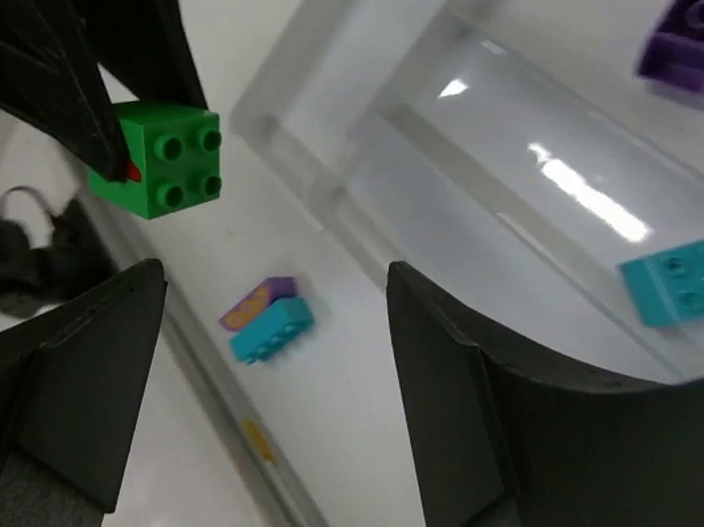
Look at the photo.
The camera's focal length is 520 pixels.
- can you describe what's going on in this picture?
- a green toy brick is up near some black parts at the top left, above a white surface. a pale plastic tray sits on the right, with cyan and purple bricks around. a couple more bricks lie on the white surface near the middle, and dark gripper parts show along the bottom.
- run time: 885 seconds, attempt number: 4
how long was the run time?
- the run time was 885 seconds.
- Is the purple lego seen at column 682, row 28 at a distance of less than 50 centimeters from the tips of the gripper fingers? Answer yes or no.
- Yes
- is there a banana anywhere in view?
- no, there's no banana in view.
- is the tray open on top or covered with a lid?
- it's open on top.
